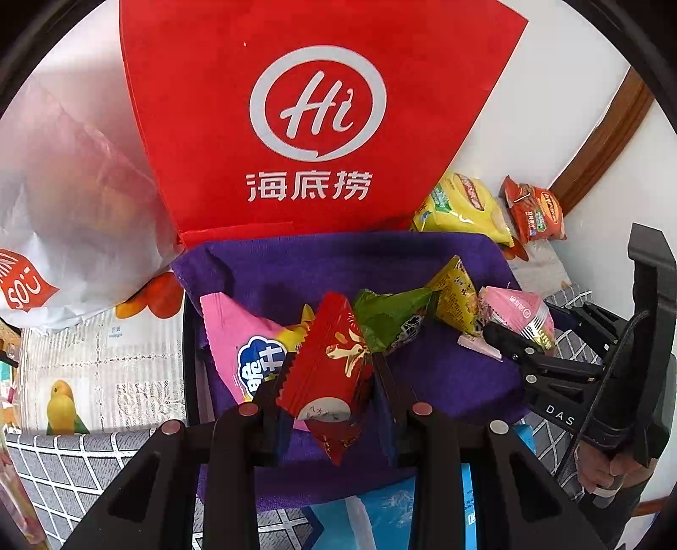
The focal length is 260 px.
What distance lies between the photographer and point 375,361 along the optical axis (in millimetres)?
102

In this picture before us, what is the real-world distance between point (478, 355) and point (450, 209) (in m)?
0.17

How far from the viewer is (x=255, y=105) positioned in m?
0.12

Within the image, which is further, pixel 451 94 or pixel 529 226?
pixel 529 226

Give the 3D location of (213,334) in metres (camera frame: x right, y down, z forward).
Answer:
(-0.073, 0.025, 0.147)

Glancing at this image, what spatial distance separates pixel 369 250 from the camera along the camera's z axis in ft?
0.81

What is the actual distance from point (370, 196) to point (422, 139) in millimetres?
65

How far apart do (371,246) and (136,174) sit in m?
0.23

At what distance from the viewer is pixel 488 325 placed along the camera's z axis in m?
0.17

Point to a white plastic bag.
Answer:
(64,203)

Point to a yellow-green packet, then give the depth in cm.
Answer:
(457, 296), 20.9 cm

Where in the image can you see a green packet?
(389, 315)

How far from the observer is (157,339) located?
0.624ft

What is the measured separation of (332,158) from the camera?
163 millimetres

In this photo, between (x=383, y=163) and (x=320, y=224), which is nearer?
(x=383, y=163)

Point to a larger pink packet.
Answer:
[237, 334]

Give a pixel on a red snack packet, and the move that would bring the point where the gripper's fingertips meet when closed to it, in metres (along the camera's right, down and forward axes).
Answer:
[328,372], offset (-0.001, -0.009, -0.049)

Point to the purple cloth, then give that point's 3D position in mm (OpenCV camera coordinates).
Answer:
(296, 262), at (-34, -29, 234)

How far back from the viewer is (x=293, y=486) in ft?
0.44

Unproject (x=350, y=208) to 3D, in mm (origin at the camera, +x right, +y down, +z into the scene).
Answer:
(14, -72, 210)

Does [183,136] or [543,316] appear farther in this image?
[543,316]

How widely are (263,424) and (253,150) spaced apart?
0.15 m

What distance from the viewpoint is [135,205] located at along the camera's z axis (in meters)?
0.16
